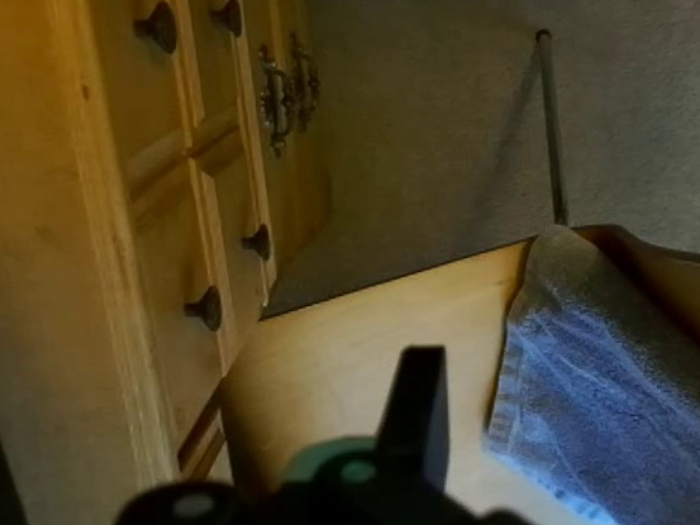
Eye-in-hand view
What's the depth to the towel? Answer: Approximately 0.738 m
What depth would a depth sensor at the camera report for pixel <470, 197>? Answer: Approximately 1.232 m
